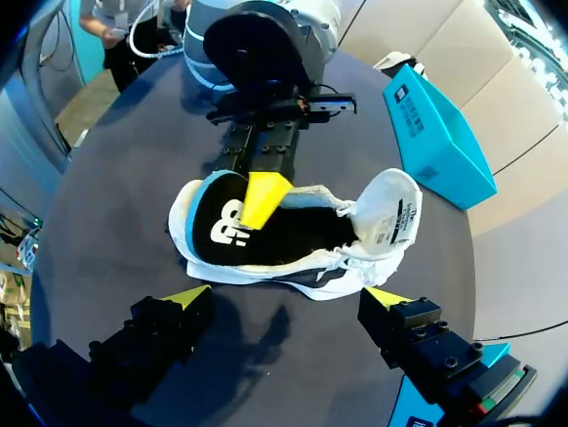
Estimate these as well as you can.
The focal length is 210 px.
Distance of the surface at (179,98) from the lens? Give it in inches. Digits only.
11.9
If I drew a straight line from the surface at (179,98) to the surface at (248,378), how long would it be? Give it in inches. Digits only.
17.8
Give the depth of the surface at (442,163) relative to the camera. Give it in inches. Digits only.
12.8
